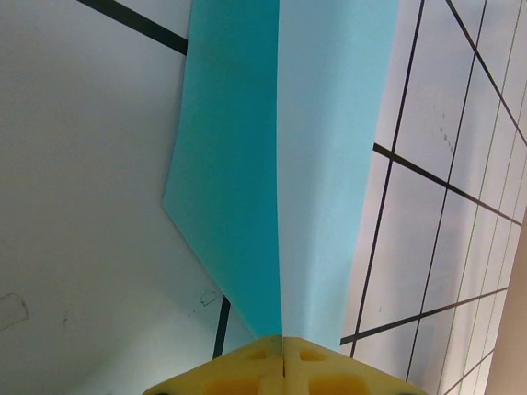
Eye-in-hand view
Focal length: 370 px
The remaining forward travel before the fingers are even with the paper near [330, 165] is 2.9 in.
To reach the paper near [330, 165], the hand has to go right.
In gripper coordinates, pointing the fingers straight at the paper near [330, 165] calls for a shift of 0.8 in right and 1.1 in up.
